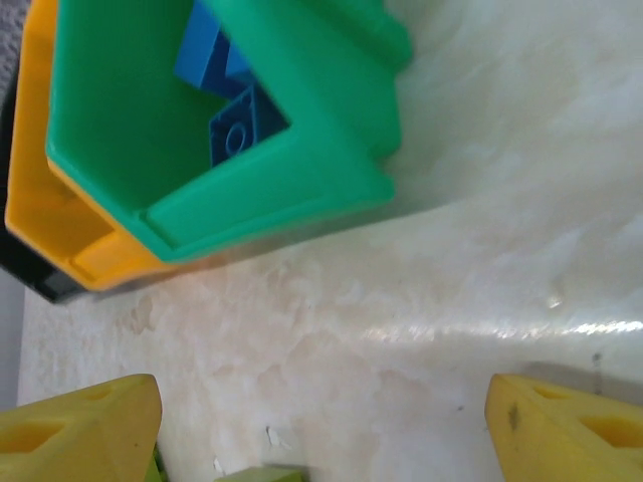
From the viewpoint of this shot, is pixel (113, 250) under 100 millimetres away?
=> nope
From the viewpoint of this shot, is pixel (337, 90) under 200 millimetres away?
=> yep
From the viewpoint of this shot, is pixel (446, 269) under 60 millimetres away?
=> nope
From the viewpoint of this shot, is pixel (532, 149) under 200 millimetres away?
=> yep
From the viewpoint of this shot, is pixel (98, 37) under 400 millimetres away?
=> yep
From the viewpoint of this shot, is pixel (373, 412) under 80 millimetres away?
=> nope
